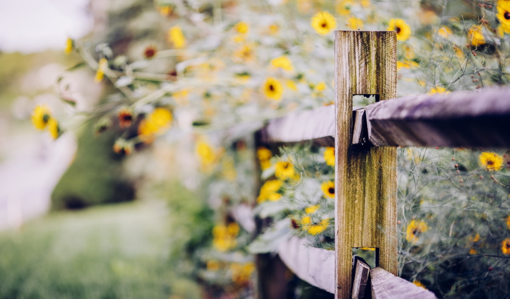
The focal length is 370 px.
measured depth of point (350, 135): 31 in
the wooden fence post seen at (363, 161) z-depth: 31 in
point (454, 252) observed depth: 38 in
